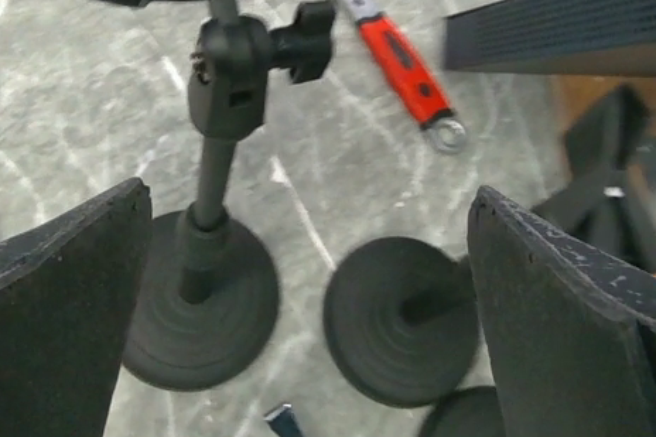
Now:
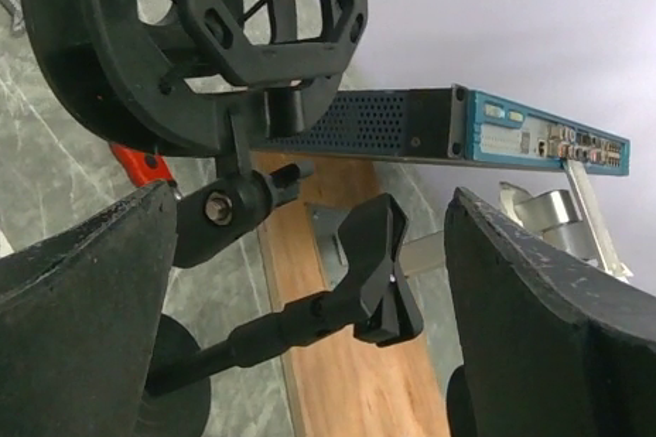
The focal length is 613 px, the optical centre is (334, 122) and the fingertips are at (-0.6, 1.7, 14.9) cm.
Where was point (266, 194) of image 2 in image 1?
[249, 41]
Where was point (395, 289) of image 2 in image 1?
[620, 205]
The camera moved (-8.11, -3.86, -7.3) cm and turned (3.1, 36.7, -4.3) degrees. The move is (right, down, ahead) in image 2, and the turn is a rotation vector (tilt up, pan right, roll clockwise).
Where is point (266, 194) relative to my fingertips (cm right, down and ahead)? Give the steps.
Same point in image 1: (249, 41)
Lens distortion: small
Corrected for the turn = (249, 41) rotated by (-3.1, -36.7, 4.3) degrees = (-258, 24)
Shift in x = -258 - 266 = -524 px
Pixels from centre = -258 - 334 = -592 px
Depth = (focal length * move right - pixels from centre * move ahead) / shift = (613 * (-8.11) - (-592) * (-7.3)) / (-524) = (-4971.43 - 4321.6) / (-524) = -9293.03 / (-524) = 17.7 cm
Right of the camera = (x - centre x) * depth / focal length = (266 - 334) * 17.7 / 613 = -2.0 cm
Down from the camera = (y - centre y) * depth / focal length = (194 - 122) * 17.7 / 613 = 2.1 cm
From the fingertips = (right, down, depth) - fingertips = (-2.0, 2.1, 17.7) - (-0.6, 1.7, 14.9) = (-1.4, 0.4, 2.8) cm
Is that point where the fingertips would close? no
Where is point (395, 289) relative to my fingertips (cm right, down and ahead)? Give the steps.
Same point in image 1: (620, 205)
Lens distortion: small
Corrected for the turn = (620, 205) rotated by (-3.1, -36.7, 4.3) degrees = (200, 238)
Shift in x = 200 - 395 = -195 px
Pixels from centre = 200 - 334 = -134 px
Depth = (focal length * move right - pixels from centre * move ahead) / shift = (613 * (-8.11) - (-134) * (-7.3)) / (-195) = (-4971.43 - 978.2) / (-195) = -5949.63 / (-195) = 30.5 cm
Right of the camera = (x - centre x) * depth / focal length = (395 - 334) * 30.5 / 613 = 3.0 cm
Down from the camera = (y - centre y) * depth / focal length = (289 - 122) * 30.5 / 613 = 8.3 cm
From the fingertips = (right, down, depth) - fingertips = (3.0, 8.3, 30.5) - (-0.6, 1.7, 14.9) = (3.6, 6.6, 15.6) cm
Is that point where the fingertips would close? no
